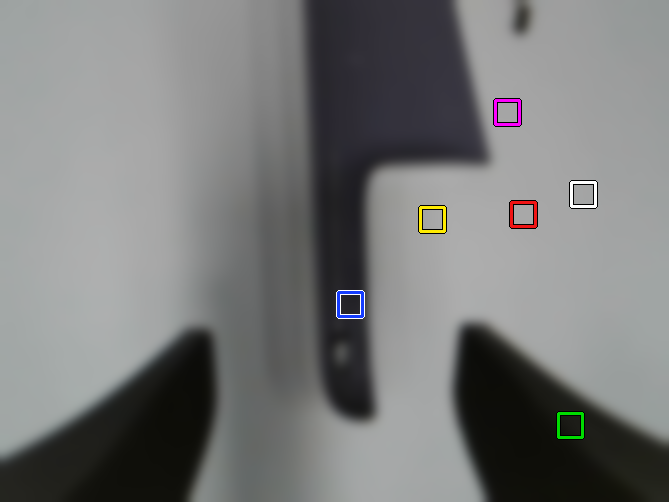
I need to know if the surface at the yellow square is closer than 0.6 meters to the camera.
yes
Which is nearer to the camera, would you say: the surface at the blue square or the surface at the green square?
surface at the green square
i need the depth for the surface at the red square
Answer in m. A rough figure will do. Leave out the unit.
0.34
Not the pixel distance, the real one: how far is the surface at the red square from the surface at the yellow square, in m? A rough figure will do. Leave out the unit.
0.06
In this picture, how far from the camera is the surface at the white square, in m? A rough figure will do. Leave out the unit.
0.35
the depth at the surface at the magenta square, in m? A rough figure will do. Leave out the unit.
0.33
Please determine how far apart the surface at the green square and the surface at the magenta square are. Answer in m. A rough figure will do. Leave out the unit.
0.29
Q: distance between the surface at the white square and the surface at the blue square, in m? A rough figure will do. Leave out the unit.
0.18
